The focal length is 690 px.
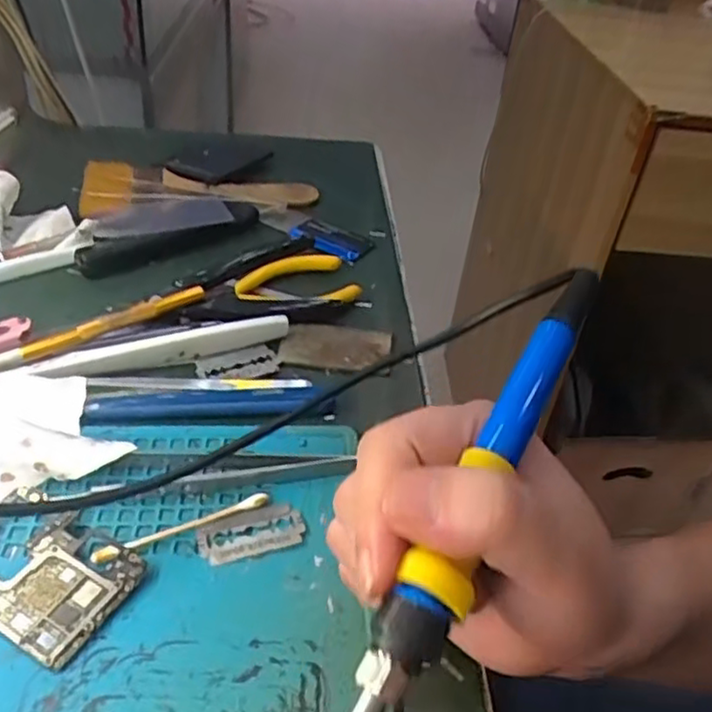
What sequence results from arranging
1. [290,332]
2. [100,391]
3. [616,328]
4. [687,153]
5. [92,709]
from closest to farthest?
[92,709] → [100,391] → [290,332] → [687,153] → [616,328]

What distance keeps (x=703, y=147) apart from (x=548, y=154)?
0.42 meters

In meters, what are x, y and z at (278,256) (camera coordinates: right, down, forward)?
(-0.047, -0.061, 0.425)

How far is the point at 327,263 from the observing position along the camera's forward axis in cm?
43.4

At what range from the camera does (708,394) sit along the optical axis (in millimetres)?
1273

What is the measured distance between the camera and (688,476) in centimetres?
113.4

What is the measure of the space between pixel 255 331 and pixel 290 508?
0.11 metres

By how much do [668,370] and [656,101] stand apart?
65.0 cm

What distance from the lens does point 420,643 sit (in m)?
0.17

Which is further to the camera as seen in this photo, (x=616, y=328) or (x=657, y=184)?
(x=616, y=328)

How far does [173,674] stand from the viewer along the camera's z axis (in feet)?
0.77

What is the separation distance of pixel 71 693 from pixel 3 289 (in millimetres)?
243

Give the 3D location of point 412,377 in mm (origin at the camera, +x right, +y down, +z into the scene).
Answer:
(29, 11, 353)

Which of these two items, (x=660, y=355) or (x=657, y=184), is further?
(x=660, y=355)

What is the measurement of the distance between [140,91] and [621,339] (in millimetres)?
885

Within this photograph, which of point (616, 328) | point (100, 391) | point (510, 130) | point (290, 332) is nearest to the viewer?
point (100, 391)

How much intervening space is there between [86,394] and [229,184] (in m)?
0.23

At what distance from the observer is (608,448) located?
3.523ft

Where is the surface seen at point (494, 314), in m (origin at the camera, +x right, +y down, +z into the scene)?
(0.060, -0.018, 0.303)

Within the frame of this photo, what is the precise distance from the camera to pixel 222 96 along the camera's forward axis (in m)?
2.06

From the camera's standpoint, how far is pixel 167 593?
0.26 m

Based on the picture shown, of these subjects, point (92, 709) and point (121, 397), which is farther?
point (121, 397)

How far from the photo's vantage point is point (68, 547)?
262 millimetres
